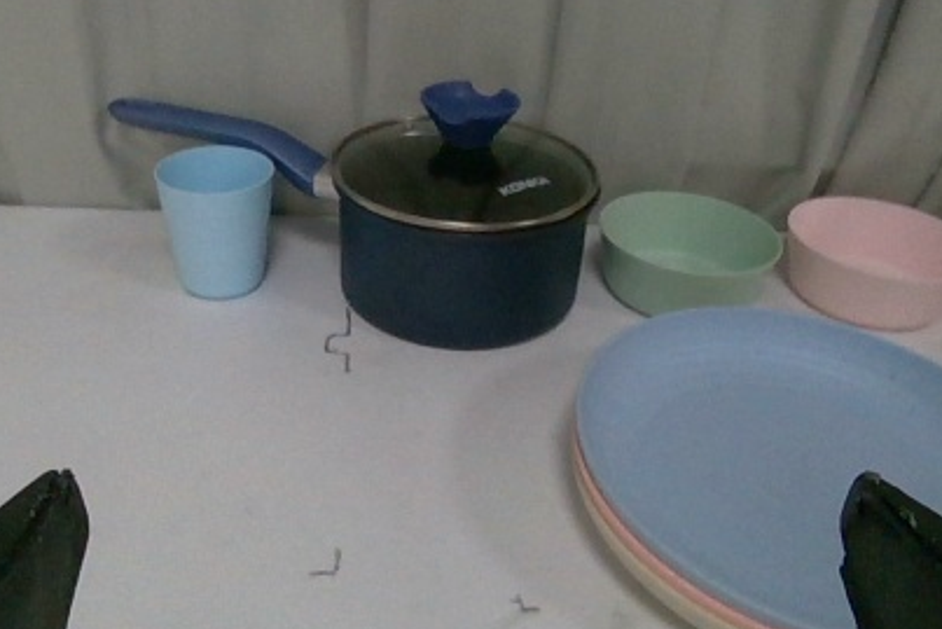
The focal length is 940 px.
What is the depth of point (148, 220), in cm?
72.6
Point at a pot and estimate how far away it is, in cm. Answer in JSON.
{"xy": [466, 202], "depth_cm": 54.7}
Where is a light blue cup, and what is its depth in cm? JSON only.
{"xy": [232, 178], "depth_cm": 63.8}
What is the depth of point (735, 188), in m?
0.70
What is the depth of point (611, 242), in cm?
62.8
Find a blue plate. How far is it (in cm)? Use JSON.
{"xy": [730, 422], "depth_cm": 49.7}
